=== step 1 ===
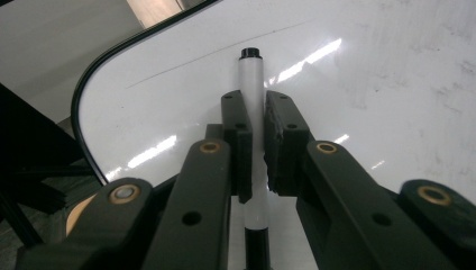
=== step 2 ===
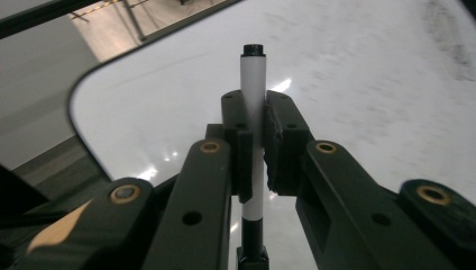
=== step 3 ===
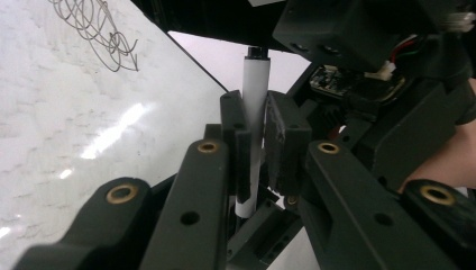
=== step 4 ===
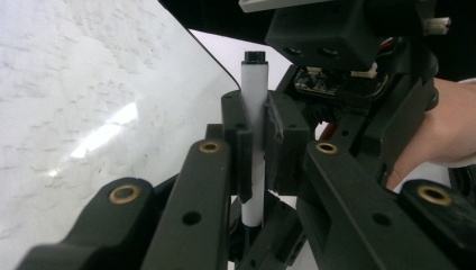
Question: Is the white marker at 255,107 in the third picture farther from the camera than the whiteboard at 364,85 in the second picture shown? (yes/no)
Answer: no

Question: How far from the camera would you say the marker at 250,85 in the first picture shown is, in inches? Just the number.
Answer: 3.9

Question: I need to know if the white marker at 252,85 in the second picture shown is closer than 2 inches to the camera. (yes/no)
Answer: no

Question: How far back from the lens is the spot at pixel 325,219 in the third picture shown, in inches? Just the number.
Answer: 2.8

